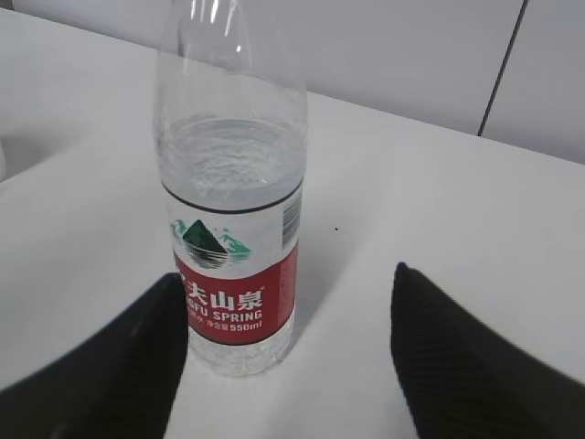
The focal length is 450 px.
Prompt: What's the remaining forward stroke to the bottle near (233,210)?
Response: Along the tool axis, the bottle near (233,210) sits beyond the tool tip by 2.3 in.

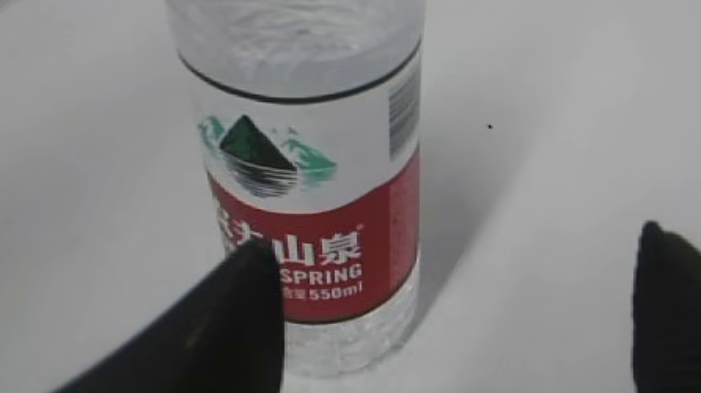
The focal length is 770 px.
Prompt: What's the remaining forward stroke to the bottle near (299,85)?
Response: Along the tool axis, the bottle near (299,85) sits beyond the tool tip by 2.5 in.

